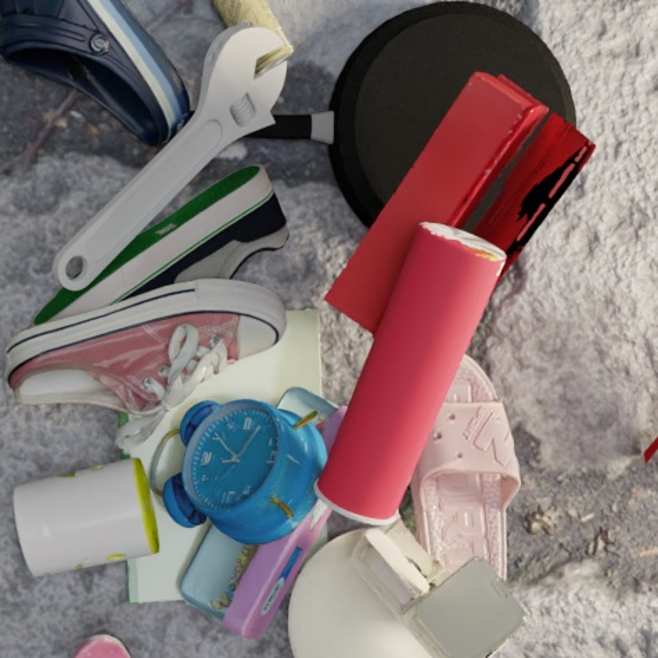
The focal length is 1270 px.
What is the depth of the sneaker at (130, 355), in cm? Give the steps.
Edge pixels: (15, 396), (288, 316)
Real size parallel to the image plane: about 23.0 cm
Size in pixels = sqrt((288 - 15)^2 + (396 - 316)^2) = 284 px
Distance from the camera = focal length * real size / size in pixels = 1270 * 23.0 / 284 = 102.9 cm
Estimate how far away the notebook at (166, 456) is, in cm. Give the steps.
Edge pixels: (318, 312), (127, 599)
Real size parallel to the image plane: about 30.2 cm
Size in pixels = sqrt((318 - 127)^2 + (599 - 312)^2) = 345 px
Distance from the camera = focal length * real size / size in pixels = 1270 * 30.2 / 345 = 111.2 cm
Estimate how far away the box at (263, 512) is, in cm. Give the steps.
Edge pixels: (290, 388), (253, 638)
Real size parallel to the image plane: about 21.7 cm
Size in pixels = sqrt((290 - 253)^2 + (638 - 388)^2) = 253 px
Distance from the camera = focal length * real size / size in pixels = 1270 * 21.7 / 253 = 108.9 cm
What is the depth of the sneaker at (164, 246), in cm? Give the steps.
Edge pixels: (33, 324), (269, 179)
Real size parallel to the image plane: about 23.2 cm
Size in pixels = sqrt((269 - 33)^2 + (324 - 179)^2) = 277 px
Distance from the camera = focal length * real size / size in pixels = 1270 * 23.2 / 277 = 106.4 cm
